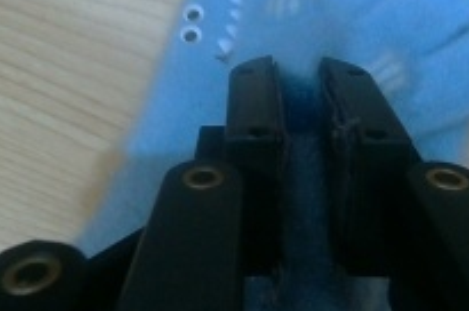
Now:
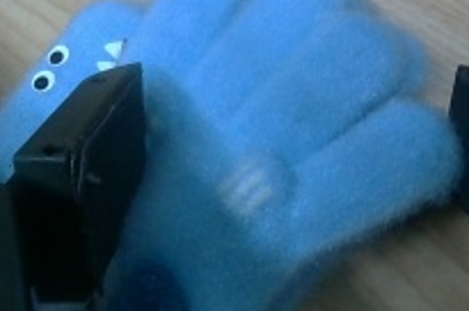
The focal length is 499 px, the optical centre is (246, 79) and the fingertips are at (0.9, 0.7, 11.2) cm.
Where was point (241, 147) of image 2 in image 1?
[374, 44]
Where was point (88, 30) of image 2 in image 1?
out of view
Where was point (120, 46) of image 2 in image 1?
out of view
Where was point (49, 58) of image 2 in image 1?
[186, 16]
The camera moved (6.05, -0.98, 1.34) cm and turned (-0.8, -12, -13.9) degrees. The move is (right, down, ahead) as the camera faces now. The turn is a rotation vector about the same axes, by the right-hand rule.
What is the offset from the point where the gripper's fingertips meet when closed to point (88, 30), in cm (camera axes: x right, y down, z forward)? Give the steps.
Same point in image 1: out of view, so can't triangulate
Estimated depth ≈ 10.4 cm
Right of the camera = (x - centre x) * depth / focal length = (88 - 246) * 10.4 / 499 = -3.3 cm
Down from the camera = (y - centre y) * depth / focal length = (30 - 79) * 10.4 / 499 = -1.0 cm
Offset = (right, down, depth) - fingertips = (-3.3, -1.0, 10.4) - (0.9, 0.7, 11.2) = (-4.2, -1.7, -0.8) cm
Between the fingers? no
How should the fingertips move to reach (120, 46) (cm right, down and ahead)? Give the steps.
Same point in image 1: out of view, so can't triangulate
Estimated depth ≈ 10.1 cm
Right of the camera = (x - centre x) * depth / focal length = (120 - 246) * 10.1 / 499 = -2.6 cm
Down from the camera = (y - centre y) * depth / focal length = (46 - 79) * 10.1 / 499 = -0.7 cm
Offset = (right, down, depth) - fingertips = (-2.6, -0.7, 10.1) - (0.9, 0.7, 11.2) = (-3.5, -1.4, -1.1) cm
Between the fingers? maybe
